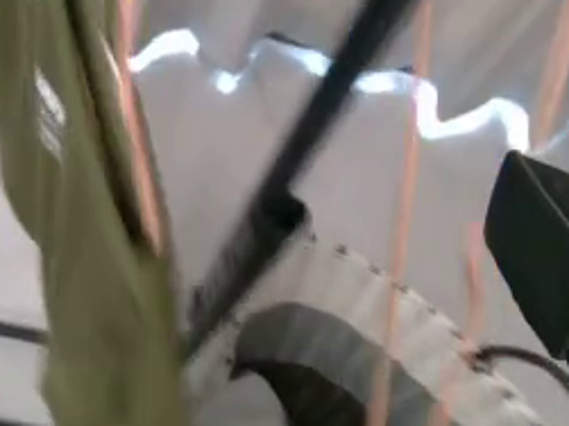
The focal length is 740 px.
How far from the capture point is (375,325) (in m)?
0.89

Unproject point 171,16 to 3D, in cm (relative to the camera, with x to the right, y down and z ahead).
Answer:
(-20.6, -35.4, 130.2)

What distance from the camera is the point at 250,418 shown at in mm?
674

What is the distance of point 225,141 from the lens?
1.36 metres

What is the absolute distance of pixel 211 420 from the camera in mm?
637

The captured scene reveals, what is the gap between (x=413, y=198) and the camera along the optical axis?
4.699 ft

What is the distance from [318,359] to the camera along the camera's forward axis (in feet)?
3.37

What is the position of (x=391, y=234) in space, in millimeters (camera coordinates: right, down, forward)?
(186, 38, 1385)

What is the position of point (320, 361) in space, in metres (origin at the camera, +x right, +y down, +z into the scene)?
(0.045, 0.202, 1.028)

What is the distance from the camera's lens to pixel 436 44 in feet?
4.60

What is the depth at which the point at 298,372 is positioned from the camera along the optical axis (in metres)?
1.06

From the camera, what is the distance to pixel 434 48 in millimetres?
1413
